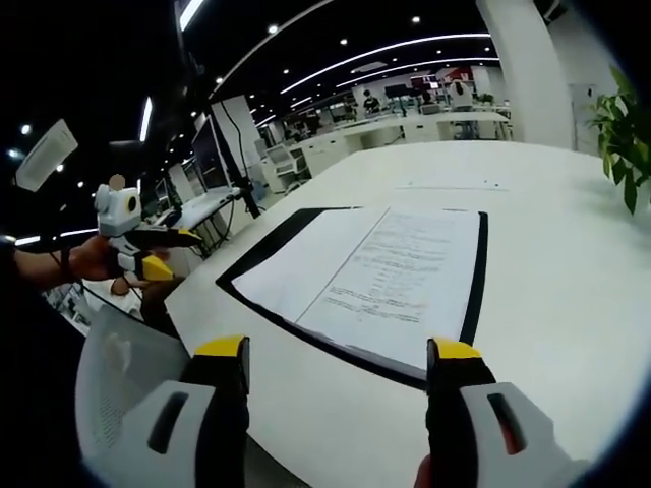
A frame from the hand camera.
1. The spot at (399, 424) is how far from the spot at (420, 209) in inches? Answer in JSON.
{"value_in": 13.8}
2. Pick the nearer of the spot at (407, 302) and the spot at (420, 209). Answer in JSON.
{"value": "spot at (407, 302)"}
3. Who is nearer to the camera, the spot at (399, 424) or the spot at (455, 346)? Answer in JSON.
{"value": "spot at (455, 346)"}
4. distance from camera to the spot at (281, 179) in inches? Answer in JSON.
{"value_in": 133.6}
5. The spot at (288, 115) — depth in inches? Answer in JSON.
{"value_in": 187.7}
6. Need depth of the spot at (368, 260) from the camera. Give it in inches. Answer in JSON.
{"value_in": 12.2}
